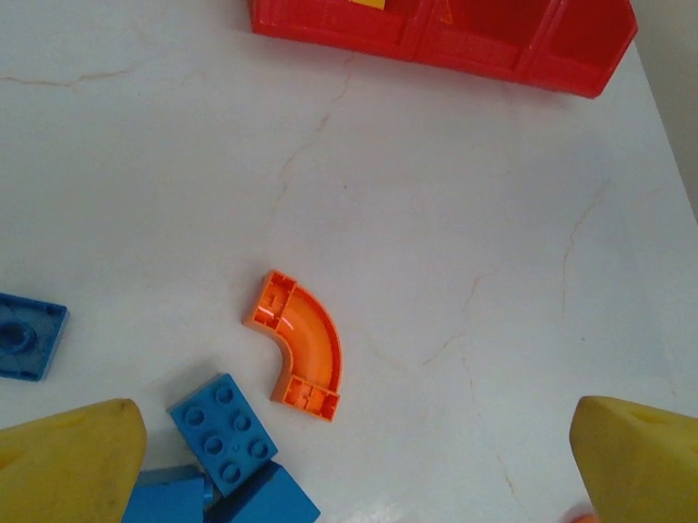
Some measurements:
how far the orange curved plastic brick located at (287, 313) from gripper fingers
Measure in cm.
about 15.2 cm
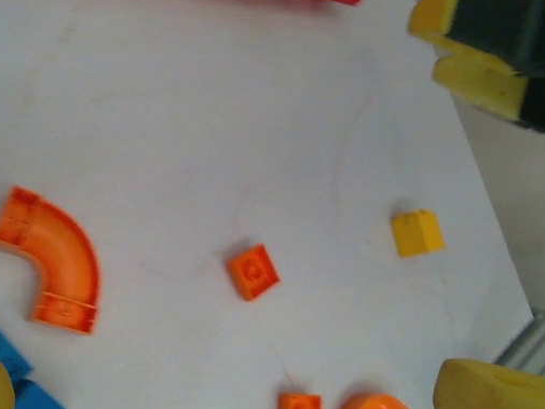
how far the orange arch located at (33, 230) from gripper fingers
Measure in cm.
about 17.0 cm
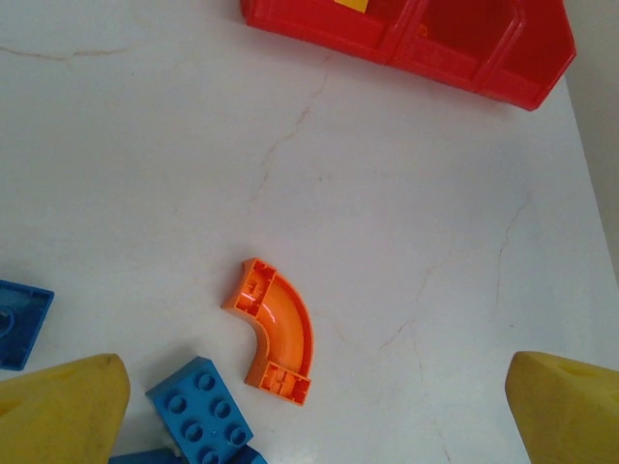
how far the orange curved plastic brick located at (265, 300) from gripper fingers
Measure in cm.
about 13.1 cm
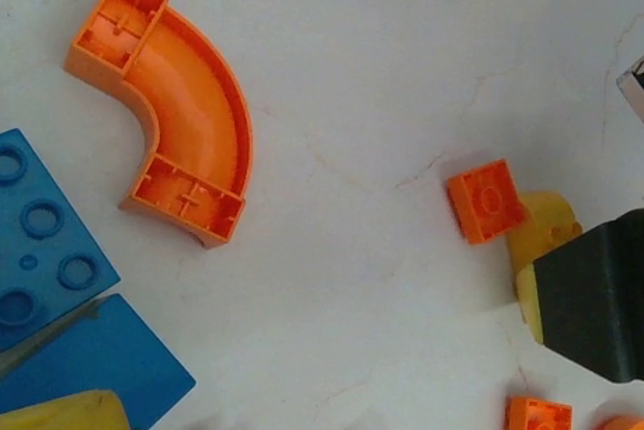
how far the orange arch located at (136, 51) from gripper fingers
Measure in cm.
about 13.3 cm
